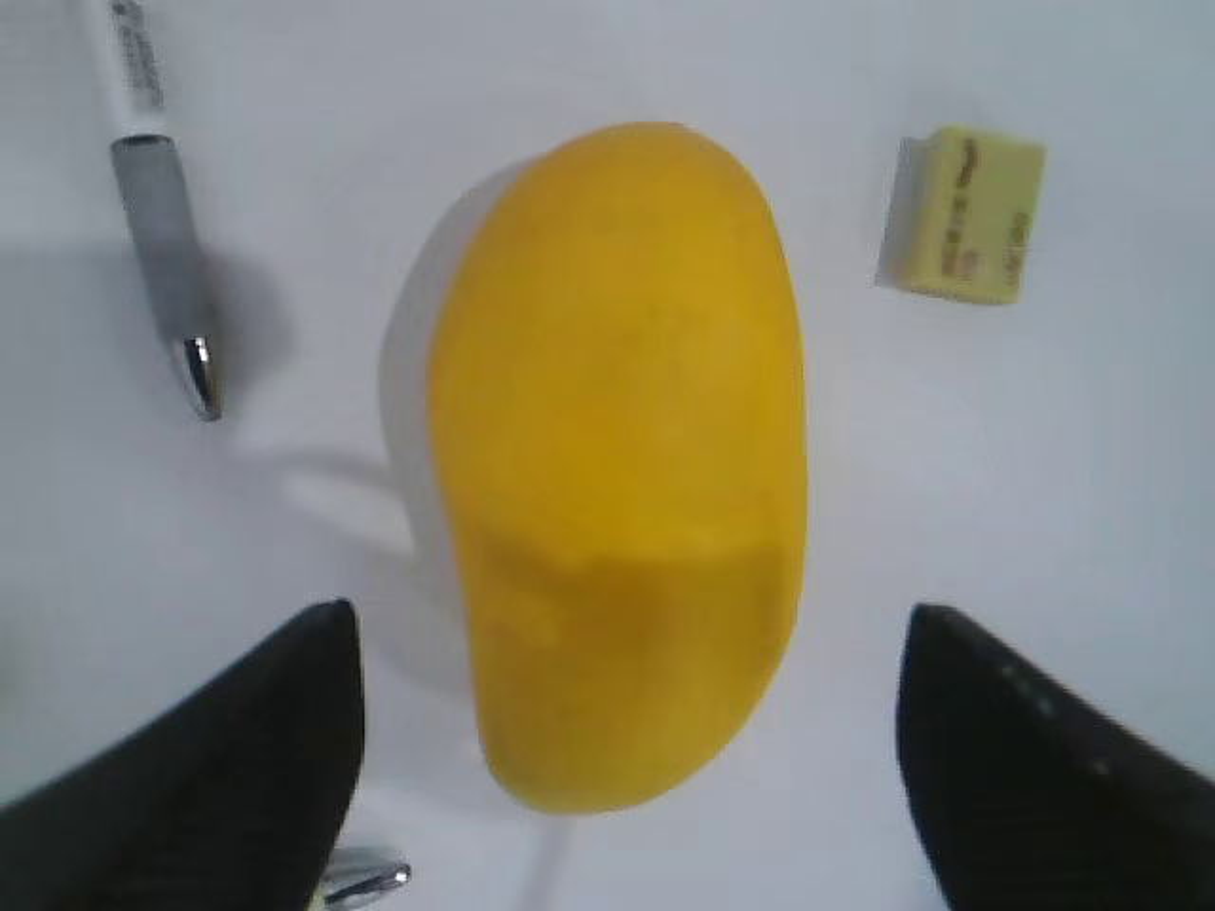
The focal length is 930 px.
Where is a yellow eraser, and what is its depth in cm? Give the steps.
Position in the image: (967, 213)
Endpoints: (957, 296), (991, 133)
Apparent size = sqrt((991 - 957)**2 + (296 - 133)**2) = 167 px
Actual size ~ 3.2 cm
Distance = focal length * actual size / apparent size = 930 * 3.2 / 167 = 17.8 cm
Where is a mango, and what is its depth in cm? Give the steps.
Position in the image: (617, 454)
Endpoints: (593, 133), (651, 798)
Apparent size = sqrt((651 - 593)**2 + (798 - 133)**2) = 668 px
Actual size ~ 11.1 cm
Distance = focal length * actual size / apparent size = 930 * 11.1 / 668 = 15.5 cm
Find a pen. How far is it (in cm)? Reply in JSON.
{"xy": [156, 207], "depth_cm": 17.8}
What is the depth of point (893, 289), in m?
0.194
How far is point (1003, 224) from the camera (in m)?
0.184
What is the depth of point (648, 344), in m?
0.141
